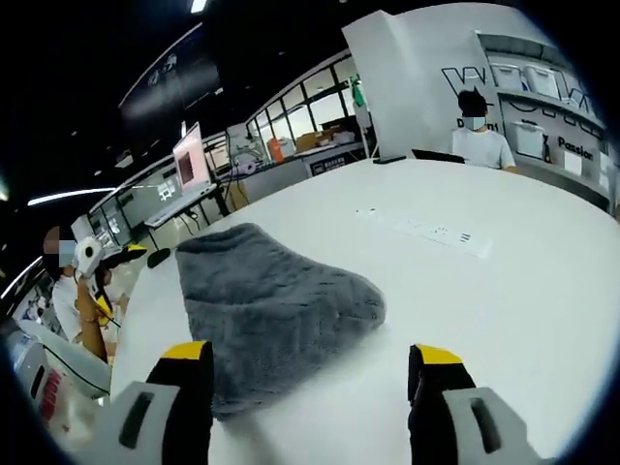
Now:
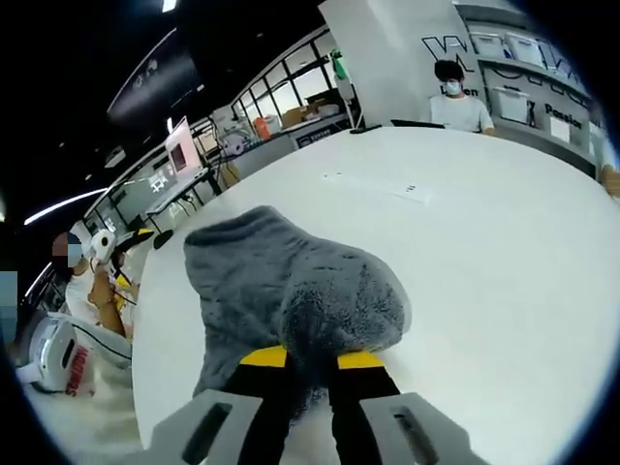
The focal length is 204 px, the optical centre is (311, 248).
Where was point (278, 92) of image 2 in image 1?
[294, 115]
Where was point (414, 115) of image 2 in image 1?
[428, 148]
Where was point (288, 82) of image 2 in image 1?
[304, 106]
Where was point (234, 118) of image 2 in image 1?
[248, 137]
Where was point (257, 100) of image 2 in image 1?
[272, 121]
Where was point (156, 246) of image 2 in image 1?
[150, 265]
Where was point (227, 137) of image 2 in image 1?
[239, 155]
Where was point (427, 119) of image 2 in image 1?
[446, 152]
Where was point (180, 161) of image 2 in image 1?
[188, 173]
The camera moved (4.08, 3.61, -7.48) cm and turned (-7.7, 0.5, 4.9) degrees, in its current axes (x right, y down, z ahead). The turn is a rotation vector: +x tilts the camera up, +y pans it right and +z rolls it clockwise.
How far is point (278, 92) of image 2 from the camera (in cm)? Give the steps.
In image 1: (294, 115)
Lens distortion: too large to triangulate
Depth by eye ≈ 378.3 cm
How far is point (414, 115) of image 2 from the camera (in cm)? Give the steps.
In image 1: (428, 148)
Lens distortion: too large to triangulate
Depth by eye ≈ 182.1 cm
